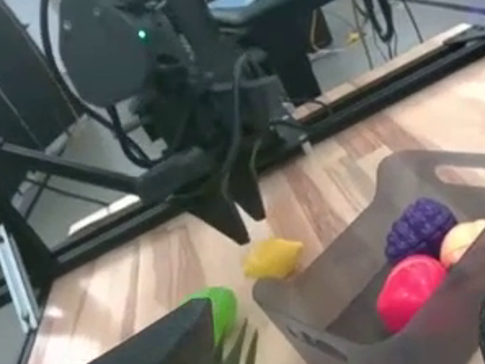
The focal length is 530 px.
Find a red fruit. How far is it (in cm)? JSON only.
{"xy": [409, 288], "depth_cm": 37.0}
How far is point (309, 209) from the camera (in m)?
0.621
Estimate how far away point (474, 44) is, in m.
0.772
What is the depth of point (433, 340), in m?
0.320
